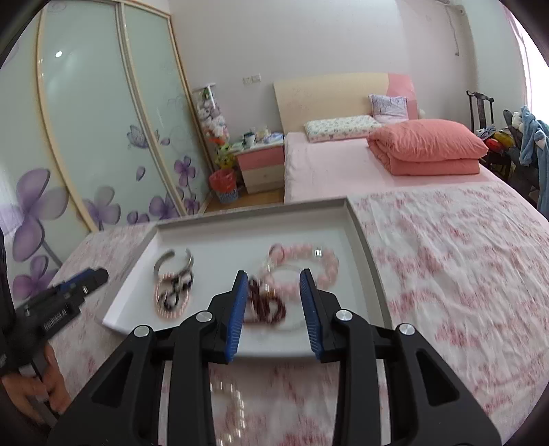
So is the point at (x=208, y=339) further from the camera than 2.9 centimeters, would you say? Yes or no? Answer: Yes.
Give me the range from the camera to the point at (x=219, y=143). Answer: ~199.6 centimeters.
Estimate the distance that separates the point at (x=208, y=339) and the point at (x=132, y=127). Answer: ~158.8 centimeters.
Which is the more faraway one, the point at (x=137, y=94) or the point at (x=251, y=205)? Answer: The point at (x=251, y=205).
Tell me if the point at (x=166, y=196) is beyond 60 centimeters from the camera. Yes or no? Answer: Yes.
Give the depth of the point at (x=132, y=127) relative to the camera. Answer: ~111.8 centimeters.
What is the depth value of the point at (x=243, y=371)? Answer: ~15.2 centimeters.
